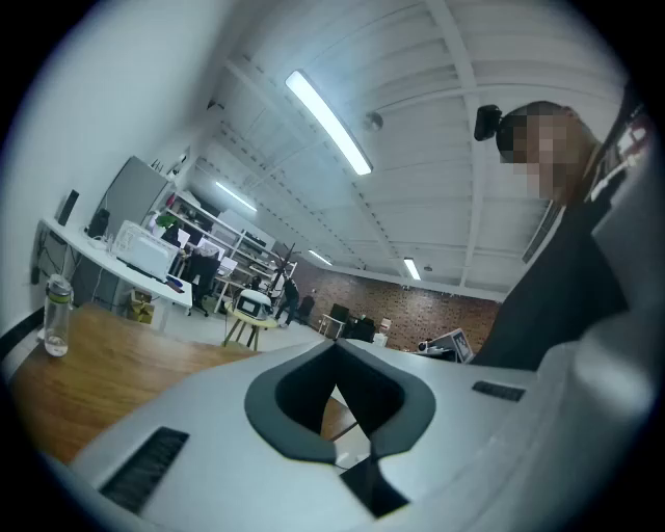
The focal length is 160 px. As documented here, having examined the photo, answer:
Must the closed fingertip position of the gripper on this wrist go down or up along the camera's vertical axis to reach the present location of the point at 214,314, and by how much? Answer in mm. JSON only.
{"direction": "down", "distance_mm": 928}

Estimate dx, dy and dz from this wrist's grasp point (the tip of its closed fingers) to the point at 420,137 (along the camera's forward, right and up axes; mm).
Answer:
(1133, 882, 1372)

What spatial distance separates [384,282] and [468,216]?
11.224ft

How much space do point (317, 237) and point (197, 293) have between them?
137.21 inches

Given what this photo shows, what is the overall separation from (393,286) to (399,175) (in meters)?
3.687

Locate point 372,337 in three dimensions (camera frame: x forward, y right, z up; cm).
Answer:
(421.9, 109.5, -210.1)

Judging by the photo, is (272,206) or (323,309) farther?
(323,309)

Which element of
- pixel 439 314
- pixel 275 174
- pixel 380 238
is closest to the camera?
pixel 275 174

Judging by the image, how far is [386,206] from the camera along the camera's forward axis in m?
2.487

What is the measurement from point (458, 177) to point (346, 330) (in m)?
4.650

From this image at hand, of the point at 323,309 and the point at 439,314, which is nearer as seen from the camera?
the point at 439,314

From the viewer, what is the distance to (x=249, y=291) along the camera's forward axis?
1469 millimetres

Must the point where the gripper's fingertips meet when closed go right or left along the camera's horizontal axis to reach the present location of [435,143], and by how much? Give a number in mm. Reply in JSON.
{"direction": "right", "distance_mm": 1050}

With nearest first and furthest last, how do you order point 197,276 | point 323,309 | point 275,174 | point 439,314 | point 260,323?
point 260,323 → point 197,276 → point 275,174 → point 439,314 → point 323,309

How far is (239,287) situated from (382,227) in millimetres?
3771

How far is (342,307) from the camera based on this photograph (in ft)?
16.825

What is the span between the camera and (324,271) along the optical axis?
6.389 metres

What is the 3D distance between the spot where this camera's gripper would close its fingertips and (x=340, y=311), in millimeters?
5200

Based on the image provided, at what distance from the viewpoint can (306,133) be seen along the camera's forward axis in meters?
1.539

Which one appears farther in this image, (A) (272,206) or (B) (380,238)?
(A) (272,206)

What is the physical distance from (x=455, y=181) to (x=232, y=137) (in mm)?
3451

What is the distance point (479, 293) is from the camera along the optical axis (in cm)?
332.6

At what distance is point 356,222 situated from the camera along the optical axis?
3297 millimetres

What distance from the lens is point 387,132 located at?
1.342 m

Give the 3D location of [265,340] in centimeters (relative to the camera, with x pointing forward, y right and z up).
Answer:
(269.3, -132.0, -145.5)

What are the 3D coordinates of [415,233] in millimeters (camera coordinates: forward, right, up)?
(2822, 1564, 607)

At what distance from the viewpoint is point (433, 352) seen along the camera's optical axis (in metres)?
0.239
